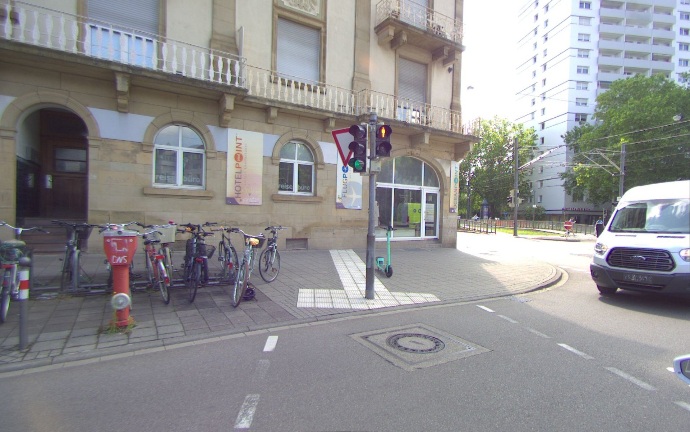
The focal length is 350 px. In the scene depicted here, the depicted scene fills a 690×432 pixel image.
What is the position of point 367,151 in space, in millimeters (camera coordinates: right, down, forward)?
(365, -1213, 6636)

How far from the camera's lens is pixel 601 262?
7.53 meters

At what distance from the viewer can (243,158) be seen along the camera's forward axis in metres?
11.0

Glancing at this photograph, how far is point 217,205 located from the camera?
419 inches

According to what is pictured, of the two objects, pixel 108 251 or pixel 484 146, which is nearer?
pixel 108 251

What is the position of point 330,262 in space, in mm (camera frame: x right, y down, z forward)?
(-463, 1138, 9612)

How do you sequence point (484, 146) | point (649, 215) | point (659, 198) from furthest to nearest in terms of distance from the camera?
point (484, 146) → point (649, 215) → point (659, 198)

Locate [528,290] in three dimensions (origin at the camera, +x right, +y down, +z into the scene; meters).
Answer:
(4.02, 1.53, 7.86)

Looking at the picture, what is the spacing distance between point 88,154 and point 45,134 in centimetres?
316

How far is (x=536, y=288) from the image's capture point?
809 centimetres

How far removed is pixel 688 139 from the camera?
41.3m

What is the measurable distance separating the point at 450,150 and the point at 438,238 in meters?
3.81

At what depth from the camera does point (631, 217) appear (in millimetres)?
8761

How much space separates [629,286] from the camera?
814cm

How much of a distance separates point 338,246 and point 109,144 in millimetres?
7413

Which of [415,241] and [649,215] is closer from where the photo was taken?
[649,215]

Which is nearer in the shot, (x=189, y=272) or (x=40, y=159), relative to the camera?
(x=189, y=272)

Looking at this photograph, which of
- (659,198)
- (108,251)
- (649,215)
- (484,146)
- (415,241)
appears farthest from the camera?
(484,146)

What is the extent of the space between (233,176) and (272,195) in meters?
1.35

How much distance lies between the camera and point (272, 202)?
37.8ft

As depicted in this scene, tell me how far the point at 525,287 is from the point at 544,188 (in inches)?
2737

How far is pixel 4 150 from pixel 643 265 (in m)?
13.9

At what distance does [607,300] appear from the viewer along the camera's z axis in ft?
22.5
